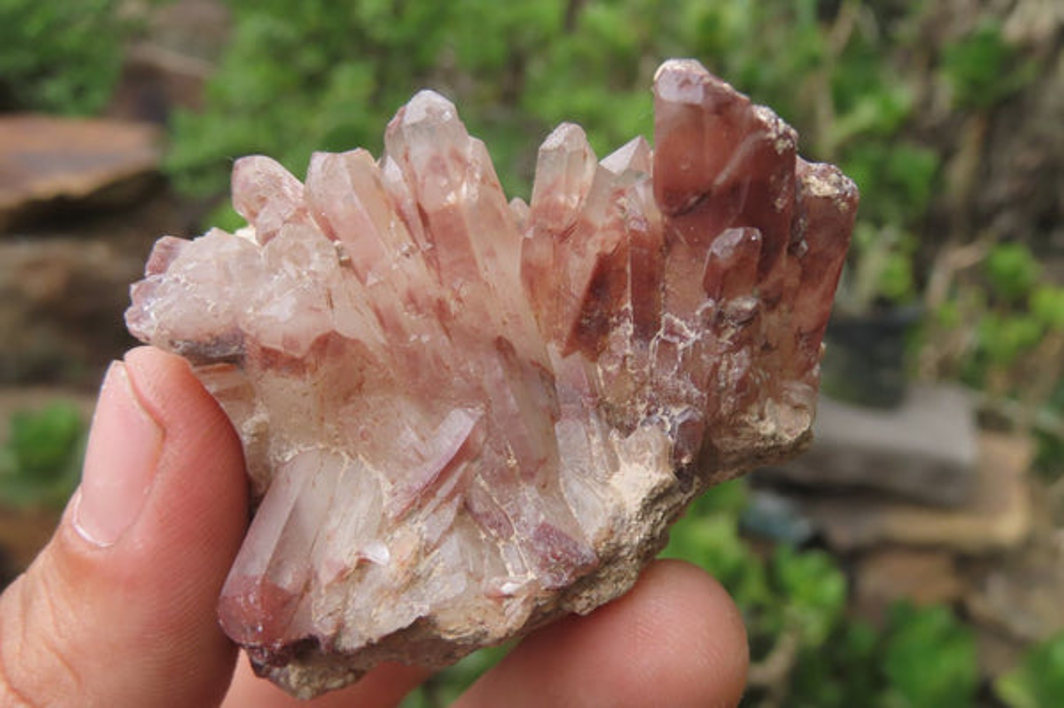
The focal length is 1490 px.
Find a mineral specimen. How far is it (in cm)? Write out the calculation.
Position in the image: (493, 369)
Opposite edges: (222, 593), (850, 183)
Apparent size = sqrt((850 - 222)^2 + (593 - 183)^2) = 750 px
True size: about 6.2 cm
Depth = focal length * true size / apparent size = 1490 * 6.2 / 750 = 12.3 cm
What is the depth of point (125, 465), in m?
0.122
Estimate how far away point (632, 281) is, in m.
0.124
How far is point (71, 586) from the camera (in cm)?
12.2
